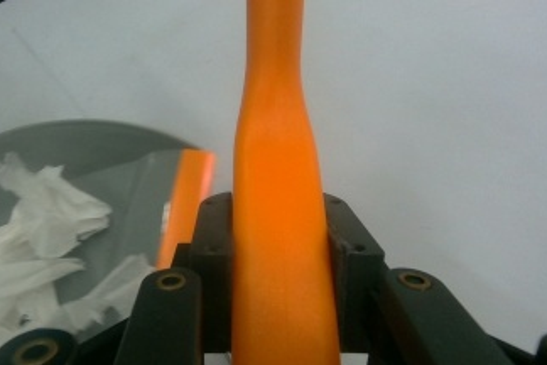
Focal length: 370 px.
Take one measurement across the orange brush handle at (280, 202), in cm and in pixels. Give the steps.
Actual size ≈ 2.1 cm
Endpoints: (235, 204), (321, 201)
Size in the image = √((321 - 235)² + (204 - 201)²) = 86 px
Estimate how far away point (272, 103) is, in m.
0.107
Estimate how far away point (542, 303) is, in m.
0.139
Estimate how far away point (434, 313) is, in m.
0.061
